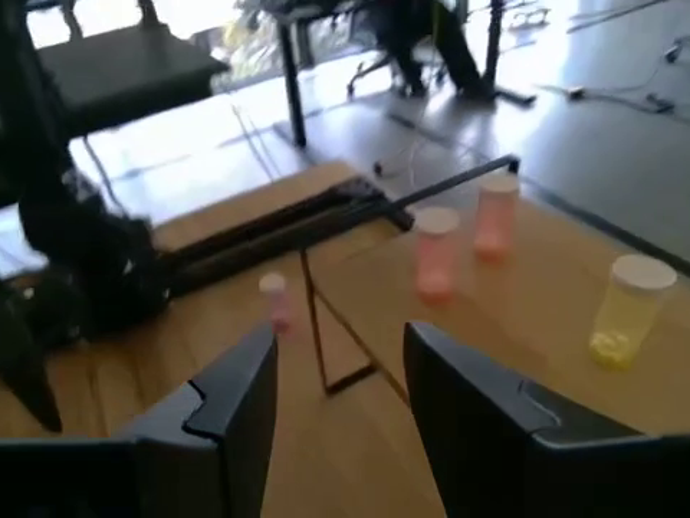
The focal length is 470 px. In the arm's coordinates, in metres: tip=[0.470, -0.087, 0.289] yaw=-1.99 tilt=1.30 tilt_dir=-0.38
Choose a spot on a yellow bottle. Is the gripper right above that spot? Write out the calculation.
Yellow bottle: at (628, 308)
Going straight down, the gripper lands: below the picture
Gap right in the picture ≈ 0.140 m
Gap up in the picture ≈ 0.095 m
Picture right, in the arm's axes = (cos(yaw), sin(yaw)) = (cos(-1.99), sin(-1.99)) = (-0.407, -0.913)
Picture up, in the arm's axes = (-sin(yaw), cos(yaw)) = (0.913, -0.407)
Move = gap right × picture right + gap up × picture up = 0.140 × (-0.407, -0.913) + 0.095 × (0.913, -0.407) = (0.030, -0.166) m
Target = tip + move = (0.470, -0.087) + (0.030, -0.166) = (0.500, -0.253) m
Length of the move = √(0.030² + (-0.166)²) = 0.169 m
Lined up (within 0.02 m)? 0.169 ≥ 0.02, so no
